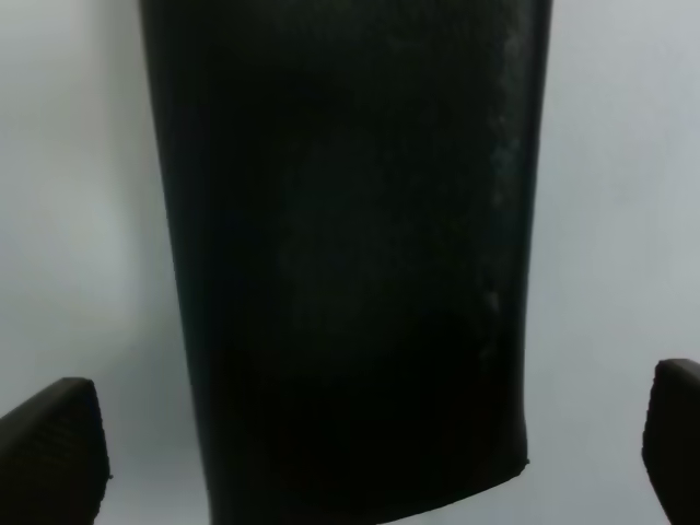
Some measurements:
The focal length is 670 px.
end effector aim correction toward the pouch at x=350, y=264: 4 mm left; 26 mm up
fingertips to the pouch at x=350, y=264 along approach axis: 11 mm
